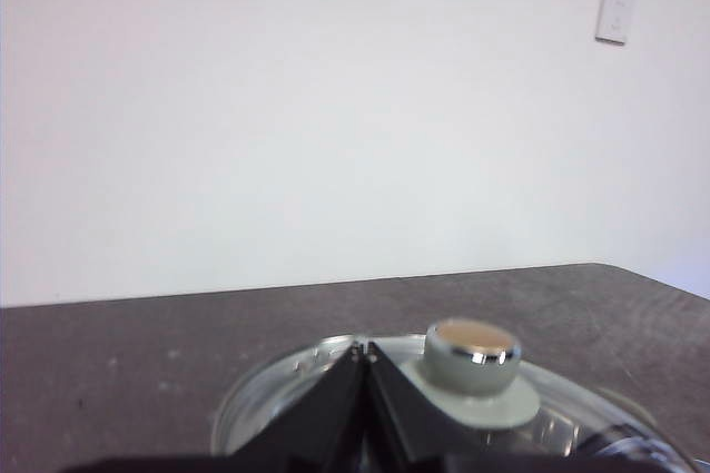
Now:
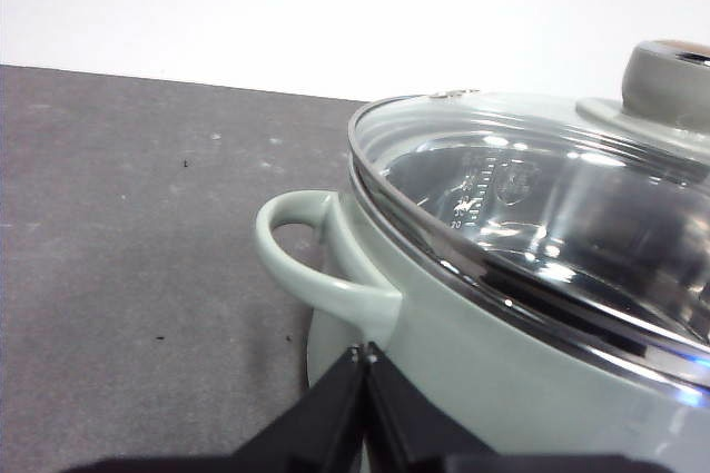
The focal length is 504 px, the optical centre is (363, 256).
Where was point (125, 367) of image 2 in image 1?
out of view
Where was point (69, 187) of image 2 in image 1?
out of view
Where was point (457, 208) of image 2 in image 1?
hidden
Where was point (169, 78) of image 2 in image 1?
[63, 301]
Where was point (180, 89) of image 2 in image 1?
[75, 312]
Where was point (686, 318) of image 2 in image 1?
out of view
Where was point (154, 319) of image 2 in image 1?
out of view
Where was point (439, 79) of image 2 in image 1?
[326, 258]
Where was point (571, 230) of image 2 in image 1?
hidden
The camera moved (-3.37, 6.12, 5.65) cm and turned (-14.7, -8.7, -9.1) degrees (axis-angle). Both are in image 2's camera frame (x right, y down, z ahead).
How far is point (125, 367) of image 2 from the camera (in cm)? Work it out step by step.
In image 1: out of view, so can't triangulate
Estimated depth ≈ 27.2 cm
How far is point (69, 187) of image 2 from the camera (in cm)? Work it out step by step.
In image 1: out of view, so can't triangulate
Estimated depth ≈ 41.8 cm
